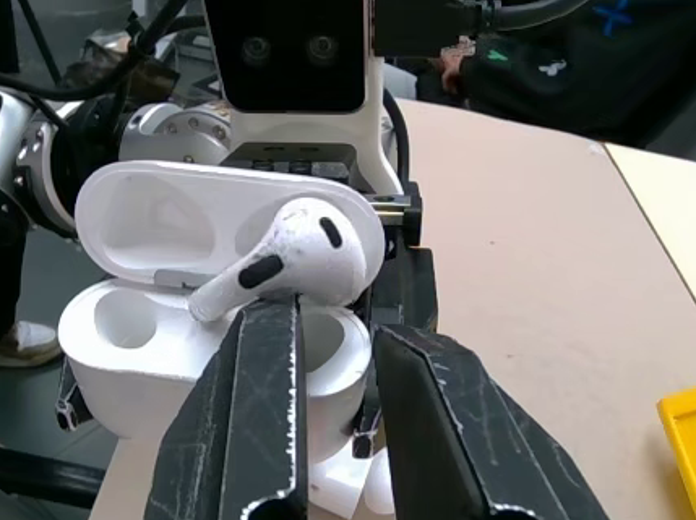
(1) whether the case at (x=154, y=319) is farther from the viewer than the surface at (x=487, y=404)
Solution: yes
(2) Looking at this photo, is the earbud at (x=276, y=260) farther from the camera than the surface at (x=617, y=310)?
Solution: no
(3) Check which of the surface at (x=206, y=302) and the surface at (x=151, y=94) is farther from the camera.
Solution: the surface at (x=151, y=94)
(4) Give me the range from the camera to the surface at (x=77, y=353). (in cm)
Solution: about 10.4 centimeters
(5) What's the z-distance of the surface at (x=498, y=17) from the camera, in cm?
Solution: about 17.2 centimeters
